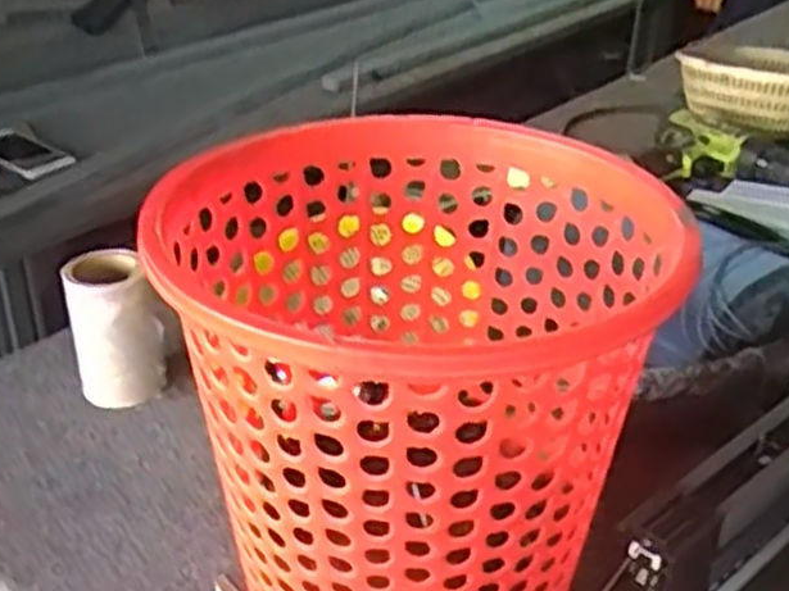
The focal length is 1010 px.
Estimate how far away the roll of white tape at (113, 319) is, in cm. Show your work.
Edges: (102, 249), (132, 407)
Actual size: about 12.0 cm
Apparent size = sqrt((132 - 102)^2 + (407 - 249)^2) = 161 px
Distance from the camera = focal length * actual size / apparent size = 1010 * 12.0 / 161 = 75.3 cm
